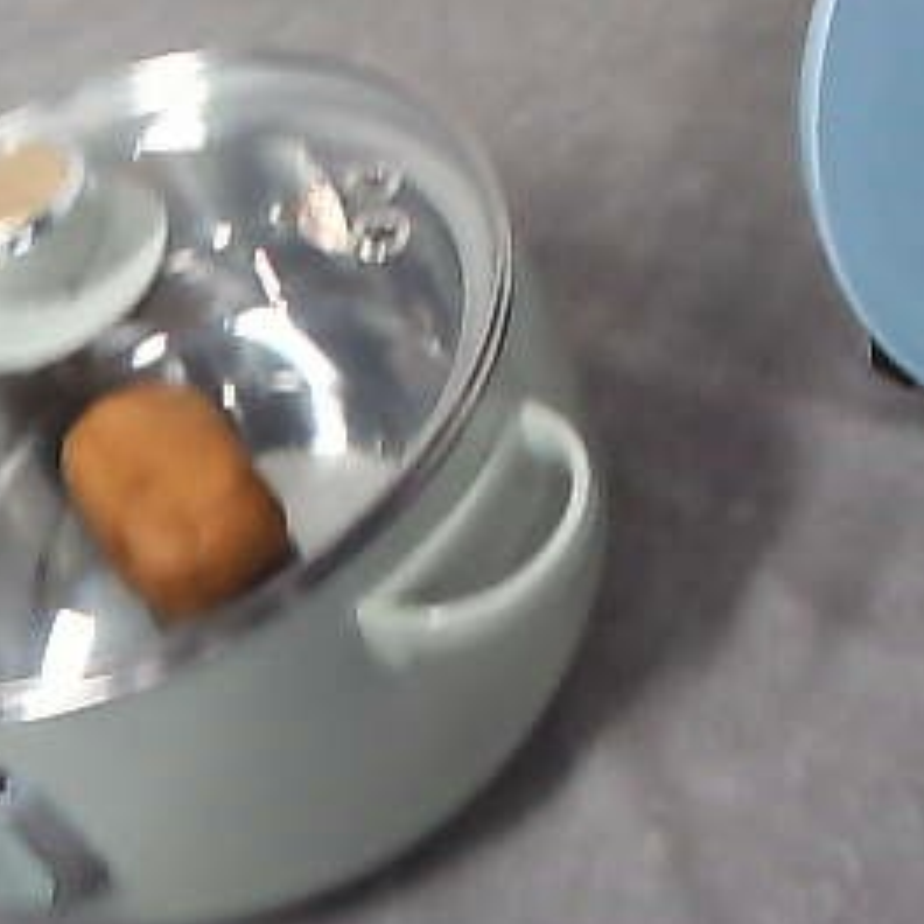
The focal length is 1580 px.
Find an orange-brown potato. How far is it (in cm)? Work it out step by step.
Location: (166, 491)
Opposite edges: (96, 542), (242, 451)
Apparent size = √((242 − 96)² + (542 − 451)²) = 172 px
Physical size ≈ 5.1 cm
Distance from the camera = focal length × physical size / apparent size = 1580 × 5.1 / 172 = 46.8 cm
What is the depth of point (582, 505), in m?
0.380
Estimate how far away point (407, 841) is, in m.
0.441
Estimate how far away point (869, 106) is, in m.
0.434
